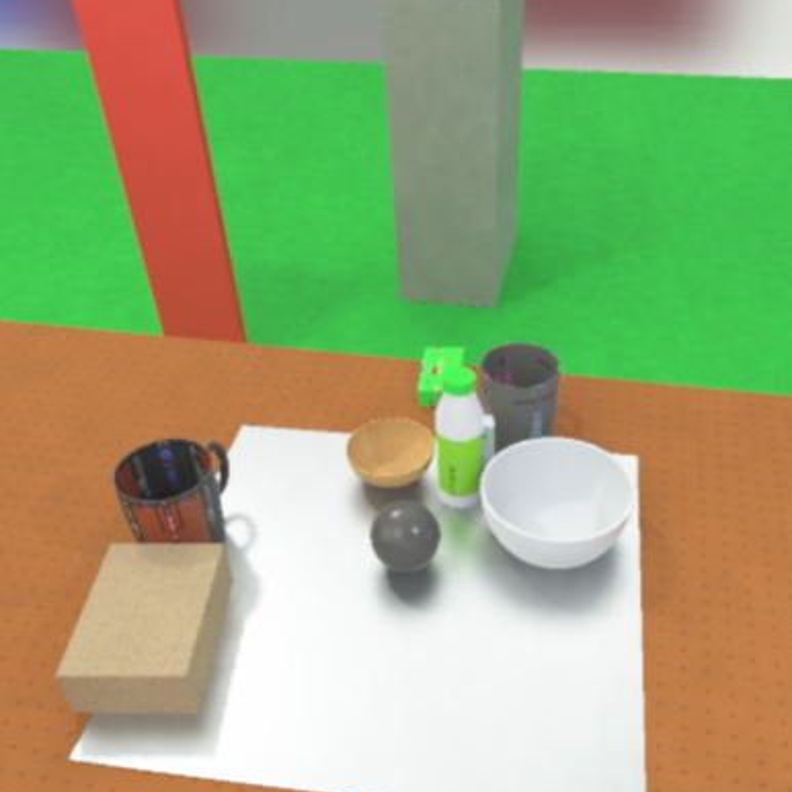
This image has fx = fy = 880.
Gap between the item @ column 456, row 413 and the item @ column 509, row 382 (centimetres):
5.4 centimeters
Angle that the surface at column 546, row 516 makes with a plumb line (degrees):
90°
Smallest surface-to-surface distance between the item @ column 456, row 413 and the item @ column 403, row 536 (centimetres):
5.3 centimeters
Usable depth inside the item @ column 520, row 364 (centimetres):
8.4 centimeters
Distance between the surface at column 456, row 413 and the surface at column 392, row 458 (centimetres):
15.0 centimeters
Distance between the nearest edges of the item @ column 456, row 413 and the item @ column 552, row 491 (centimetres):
1.1 centimeters
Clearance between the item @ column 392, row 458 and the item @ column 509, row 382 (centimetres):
6.7 centimeters
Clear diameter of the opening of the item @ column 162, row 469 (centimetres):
8.7 centimeters
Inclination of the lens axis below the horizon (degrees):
36°
